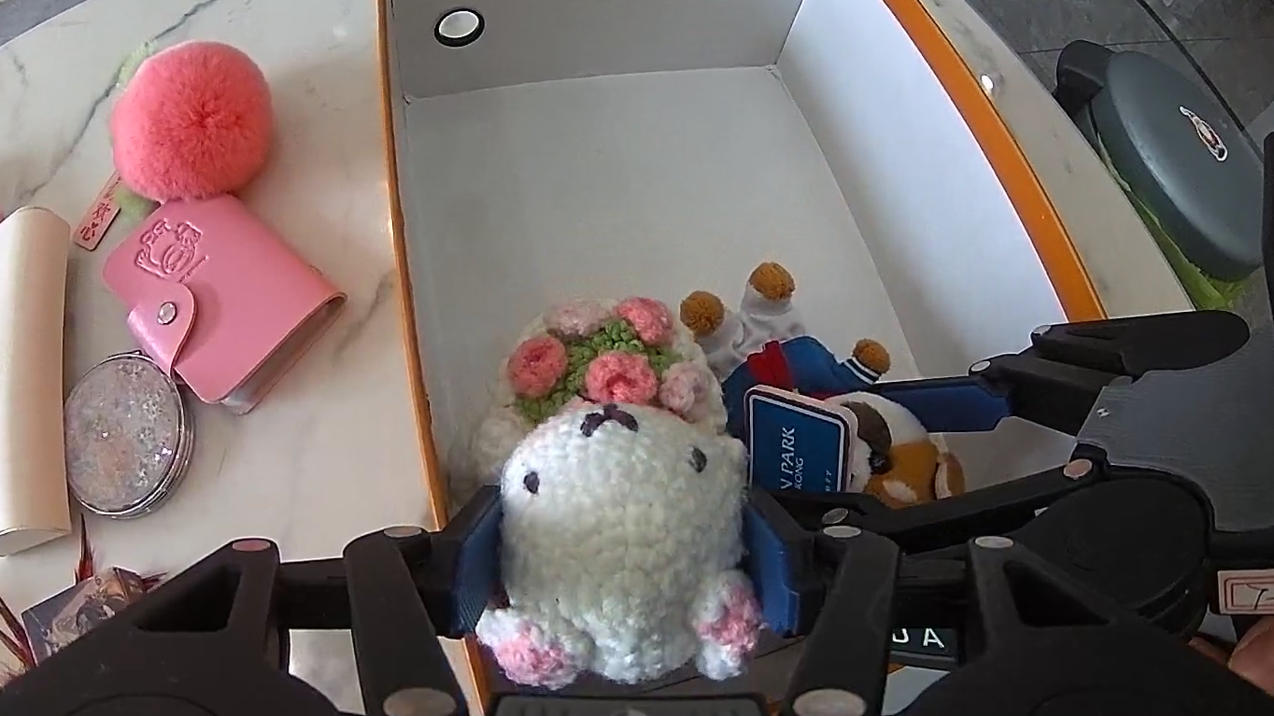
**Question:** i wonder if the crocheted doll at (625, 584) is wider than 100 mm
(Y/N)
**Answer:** N

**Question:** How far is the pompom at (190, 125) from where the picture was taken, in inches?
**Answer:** Around 9.7 in.

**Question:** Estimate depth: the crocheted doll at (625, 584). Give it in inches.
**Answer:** Roughly 4.5 in from the viewpoint.

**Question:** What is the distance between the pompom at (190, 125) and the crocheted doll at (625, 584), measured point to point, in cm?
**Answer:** It comes to 26.5 cm.

